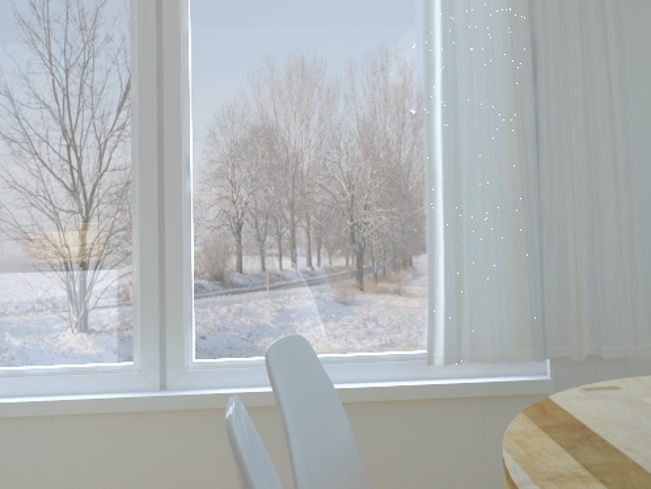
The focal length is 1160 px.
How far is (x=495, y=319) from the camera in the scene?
403 centimetres

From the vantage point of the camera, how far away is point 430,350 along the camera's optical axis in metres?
4.10

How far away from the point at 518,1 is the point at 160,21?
4.26ft

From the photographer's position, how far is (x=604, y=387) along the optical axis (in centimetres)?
280

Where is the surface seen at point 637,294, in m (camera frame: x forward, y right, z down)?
(4.10, 1.10, 0.18)

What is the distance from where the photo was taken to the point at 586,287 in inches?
159

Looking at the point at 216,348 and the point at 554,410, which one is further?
the point at 216,348

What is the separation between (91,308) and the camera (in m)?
4.21

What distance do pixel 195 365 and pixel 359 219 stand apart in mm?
772

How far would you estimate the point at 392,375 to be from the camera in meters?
4.22

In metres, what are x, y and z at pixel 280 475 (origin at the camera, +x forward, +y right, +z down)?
(4.16, -0.15, 0.79)

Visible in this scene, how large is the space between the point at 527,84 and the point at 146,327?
159 centimetres

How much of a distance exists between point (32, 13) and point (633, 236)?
2294mm

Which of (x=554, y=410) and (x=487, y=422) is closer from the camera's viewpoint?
(x=554, y=410)

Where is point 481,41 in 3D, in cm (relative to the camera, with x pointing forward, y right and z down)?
(403, 55, -71)

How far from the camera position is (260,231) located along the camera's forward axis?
13.8 ft

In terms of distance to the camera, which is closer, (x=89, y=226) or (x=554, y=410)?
(x=554, y=410)

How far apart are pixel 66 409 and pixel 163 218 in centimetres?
72

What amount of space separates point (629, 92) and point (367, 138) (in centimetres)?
96

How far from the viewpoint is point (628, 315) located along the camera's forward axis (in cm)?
409

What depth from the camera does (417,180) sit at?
13.9ft
